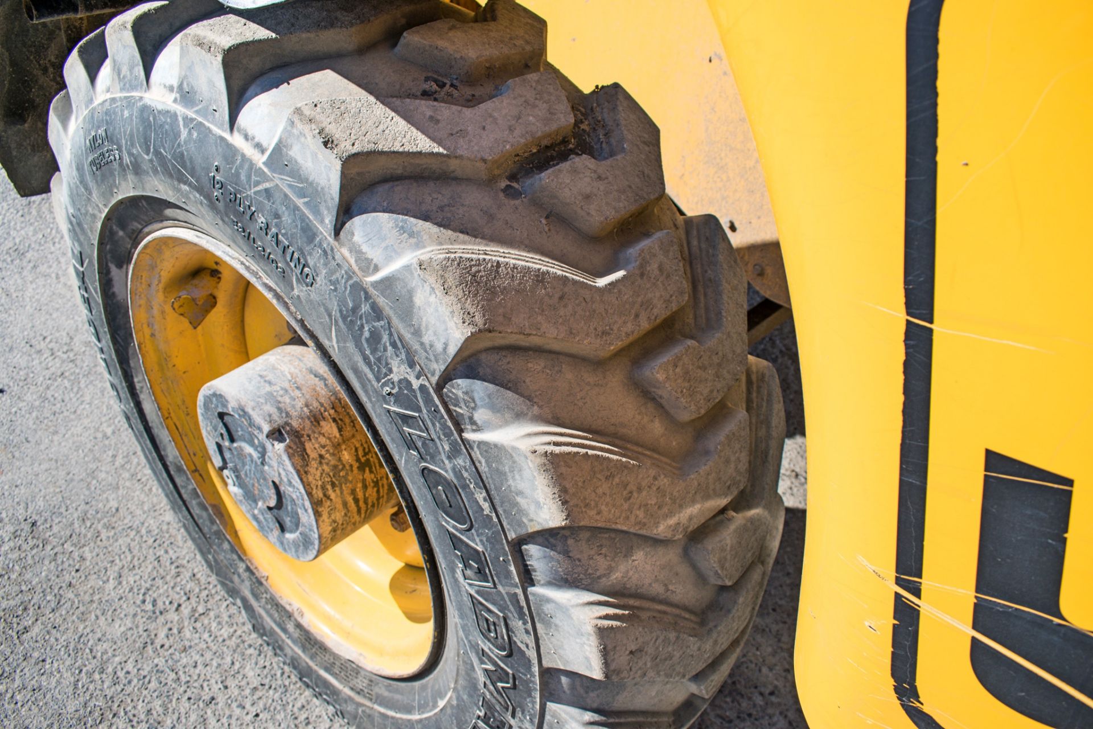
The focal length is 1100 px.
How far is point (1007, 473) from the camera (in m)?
0.620
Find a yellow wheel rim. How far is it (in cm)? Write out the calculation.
Position in the image: (211, 347)
Endpoints: (142, 245), (401, 675)
Span in pixels = sqrt((401 - 142)**2 + (675 - 245)**2) = 502 px
True span ~ 51.0 cm
Distance from the camera = focal length * true span / span in pixels = 1100 * 51.0 / 502 = 111.8 cm
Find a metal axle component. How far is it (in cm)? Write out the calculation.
Position in the image: (294, 451)
Endpoints: (239, 368), (346, 535)
Span in pixels = sqrt((346 - 239)**2 + (535 - 368)**2) = 198 px
True span ~ 17.5 cm
Distance from the camera = focal length * true span / span in pixels = 1100 * 17.5 / 198 = 97.2 cm
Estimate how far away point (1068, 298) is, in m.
0.578
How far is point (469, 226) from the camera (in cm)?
73.6
